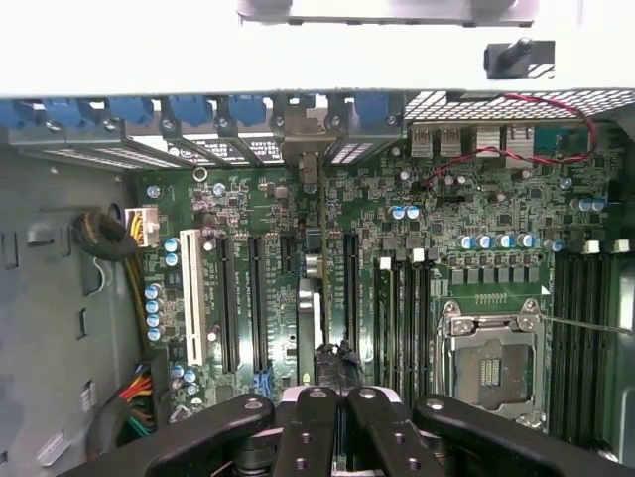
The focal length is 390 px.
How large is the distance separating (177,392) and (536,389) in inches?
9.74

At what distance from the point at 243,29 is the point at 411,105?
104 mm

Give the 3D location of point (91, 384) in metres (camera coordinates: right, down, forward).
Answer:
(-0.119, 0.074, 0.204)

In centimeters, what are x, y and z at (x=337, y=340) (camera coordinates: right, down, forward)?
(1.4, 6.5, 26.2)

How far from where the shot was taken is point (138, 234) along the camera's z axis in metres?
0.224

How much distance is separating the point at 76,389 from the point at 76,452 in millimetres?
30

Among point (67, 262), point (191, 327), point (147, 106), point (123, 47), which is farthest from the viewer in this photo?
point (191, 327)

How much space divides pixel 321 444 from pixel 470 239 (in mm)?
203

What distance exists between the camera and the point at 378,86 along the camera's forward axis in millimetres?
103

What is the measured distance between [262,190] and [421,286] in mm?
122

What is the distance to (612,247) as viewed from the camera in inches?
9.81

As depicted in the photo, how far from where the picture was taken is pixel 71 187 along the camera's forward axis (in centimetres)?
19.1

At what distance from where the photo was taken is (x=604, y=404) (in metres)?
0.273

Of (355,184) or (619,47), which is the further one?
(355,184)

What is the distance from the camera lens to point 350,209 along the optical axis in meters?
0.255

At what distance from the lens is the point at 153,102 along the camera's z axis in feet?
0.443

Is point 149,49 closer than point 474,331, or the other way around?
point 149,49

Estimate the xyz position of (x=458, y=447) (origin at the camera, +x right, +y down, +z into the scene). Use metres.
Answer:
(0.035, 0.050, 0.095)

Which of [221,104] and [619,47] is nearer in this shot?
[619,47]

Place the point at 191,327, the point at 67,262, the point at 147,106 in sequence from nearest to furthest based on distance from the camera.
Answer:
the point at 147,106 → the point at 67,262 → the point at 191,327

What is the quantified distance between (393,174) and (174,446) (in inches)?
8.23

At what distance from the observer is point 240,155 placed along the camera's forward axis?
200 mm

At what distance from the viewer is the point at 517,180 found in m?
0.256
